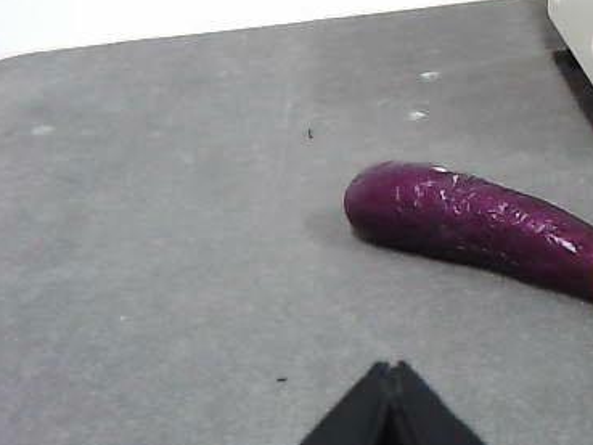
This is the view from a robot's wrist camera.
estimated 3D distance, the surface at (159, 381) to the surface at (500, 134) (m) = 0.271
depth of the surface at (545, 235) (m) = 0.312
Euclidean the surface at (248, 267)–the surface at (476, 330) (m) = 0.129
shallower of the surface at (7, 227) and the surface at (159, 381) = surface at (159, 381)
